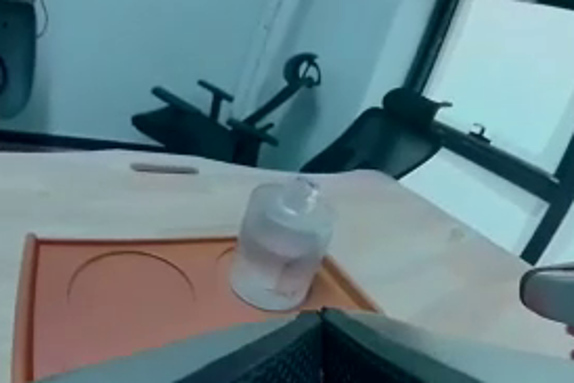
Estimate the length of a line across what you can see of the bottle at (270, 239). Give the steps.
True size: about 5.9 cm
Edges: (239, 231), (324, 255)
Apparent size = sqrt((324 - 239)^2 + (255 - 231)^2) = 88 px
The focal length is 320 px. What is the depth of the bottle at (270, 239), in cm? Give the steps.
Depth = focal length * true size / apparent size = 320 * 5.9 / 88 = 21.5 cm
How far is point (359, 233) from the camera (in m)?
0.532
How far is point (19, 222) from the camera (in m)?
0.261
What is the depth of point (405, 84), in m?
1.574
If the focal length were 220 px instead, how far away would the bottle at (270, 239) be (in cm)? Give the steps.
Depth = focal length * true size / apparent size = 220 * 5.9 / 88 = 14.8 cm
